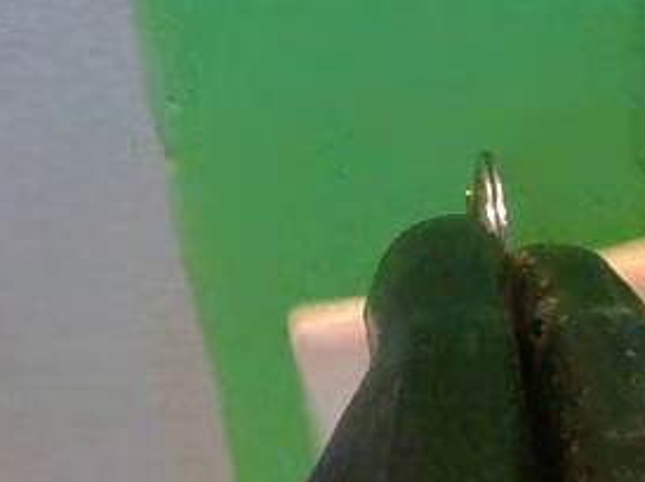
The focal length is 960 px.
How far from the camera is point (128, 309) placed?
0.633 feet

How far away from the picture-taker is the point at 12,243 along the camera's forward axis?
7.96 inches

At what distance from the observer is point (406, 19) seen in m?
0.126

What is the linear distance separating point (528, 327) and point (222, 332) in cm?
10.5

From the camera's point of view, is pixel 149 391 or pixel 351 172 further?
pixel 149 391

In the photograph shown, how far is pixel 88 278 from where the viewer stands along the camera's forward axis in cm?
19.5

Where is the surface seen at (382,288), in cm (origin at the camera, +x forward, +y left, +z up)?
(9.5, -0.6, -0.5)

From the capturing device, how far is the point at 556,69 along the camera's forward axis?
11.9 cm

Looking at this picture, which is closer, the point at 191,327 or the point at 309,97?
the point at 309,97

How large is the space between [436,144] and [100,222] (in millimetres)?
78

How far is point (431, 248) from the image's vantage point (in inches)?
3.93

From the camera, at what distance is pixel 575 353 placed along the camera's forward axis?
70mm

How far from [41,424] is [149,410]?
0.127ft

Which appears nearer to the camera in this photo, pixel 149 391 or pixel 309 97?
pixel 309 97

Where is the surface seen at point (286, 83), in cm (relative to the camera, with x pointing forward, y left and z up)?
(14.1, 0.5, 2.3)

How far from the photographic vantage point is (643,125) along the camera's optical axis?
0.382ft

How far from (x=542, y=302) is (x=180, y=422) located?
5.26 inches

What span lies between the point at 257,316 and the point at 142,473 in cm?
7.1

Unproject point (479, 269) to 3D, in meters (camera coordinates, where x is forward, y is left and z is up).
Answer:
(0.092, -0.015, -0.003)

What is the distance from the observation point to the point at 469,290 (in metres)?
0.083
